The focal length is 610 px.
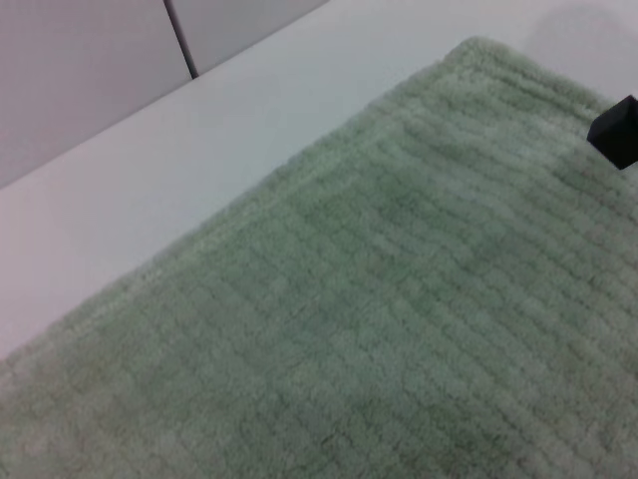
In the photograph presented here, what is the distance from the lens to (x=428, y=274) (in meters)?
0.245

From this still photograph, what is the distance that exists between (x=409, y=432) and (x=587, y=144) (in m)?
0.156

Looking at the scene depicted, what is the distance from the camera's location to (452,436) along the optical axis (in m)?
0.206

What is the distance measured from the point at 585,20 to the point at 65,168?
291 millimetres

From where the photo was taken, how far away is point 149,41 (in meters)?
0.327

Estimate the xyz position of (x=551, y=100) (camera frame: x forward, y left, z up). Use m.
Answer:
(0.291, -0.114, 0.067)

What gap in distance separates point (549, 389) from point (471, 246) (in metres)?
0.065

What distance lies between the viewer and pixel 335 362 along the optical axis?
0.227 m

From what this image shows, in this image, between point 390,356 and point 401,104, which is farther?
point 401,104

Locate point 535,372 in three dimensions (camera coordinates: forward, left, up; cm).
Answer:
(21.7, -7.9, -4.6)

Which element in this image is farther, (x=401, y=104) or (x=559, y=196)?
(x=401, y=104)

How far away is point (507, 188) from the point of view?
26.6 centimetres

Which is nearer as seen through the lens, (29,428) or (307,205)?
(29,428)

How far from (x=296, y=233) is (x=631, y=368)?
0.138 meters

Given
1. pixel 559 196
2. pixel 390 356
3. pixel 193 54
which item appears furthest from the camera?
pixel 193 54

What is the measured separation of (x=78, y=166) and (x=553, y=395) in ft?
0.829

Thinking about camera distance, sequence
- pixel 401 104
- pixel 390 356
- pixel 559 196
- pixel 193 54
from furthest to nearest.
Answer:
pixel 193 54, pixel 401 104, pixel 559 196, pixel 390 356

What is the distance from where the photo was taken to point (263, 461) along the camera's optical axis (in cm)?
20.9

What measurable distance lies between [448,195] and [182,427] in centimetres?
14.6

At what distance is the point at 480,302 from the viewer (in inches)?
9.26

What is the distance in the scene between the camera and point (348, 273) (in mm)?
250

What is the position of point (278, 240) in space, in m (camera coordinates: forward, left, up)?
(0.265, 0.015, 0.001)

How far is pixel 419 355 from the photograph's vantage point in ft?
0.738
